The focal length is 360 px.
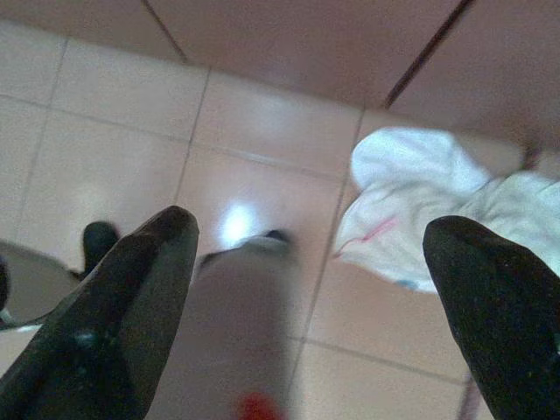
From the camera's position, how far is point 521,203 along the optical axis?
60.0 centimetres

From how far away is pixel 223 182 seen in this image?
66.1cm

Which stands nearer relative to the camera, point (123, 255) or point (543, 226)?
point (123, 255)

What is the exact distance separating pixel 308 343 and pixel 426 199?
33.9 centimetres

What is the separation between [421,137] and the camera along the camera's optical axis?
63.3 centimetres

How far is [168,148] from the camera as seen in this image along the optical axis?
66.1cm

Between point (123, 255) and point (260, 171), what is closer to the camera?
point (123, 255)

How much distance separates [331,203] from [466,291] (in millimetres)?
572

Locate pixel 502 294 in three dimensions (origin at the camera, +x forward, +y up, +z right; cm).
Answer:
(6.8, -1.8, 4.3)

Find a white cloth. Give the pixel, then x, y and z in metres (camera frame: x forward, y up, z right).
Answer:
[420,210], at (0.623, -0.011, 0.249)

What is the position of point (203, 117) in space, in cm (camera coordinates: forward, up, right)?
(66.6, 16.4, -14.6)

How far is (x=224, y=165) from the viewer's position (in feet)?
2.17

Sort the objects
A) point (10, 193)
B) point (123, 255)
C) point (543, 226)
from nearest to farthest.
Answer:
1. point (123, 255)
2. point (543, 226)
3. point (10, 193)

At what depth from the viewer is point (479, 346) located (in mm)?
76

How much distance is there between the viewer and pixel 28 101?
0.67m

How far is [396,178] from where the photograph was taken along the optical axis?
2.109 ft

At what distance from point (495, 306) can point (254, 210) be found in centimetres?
59.7

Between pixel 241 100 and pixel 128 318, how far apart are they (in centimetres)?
64.1
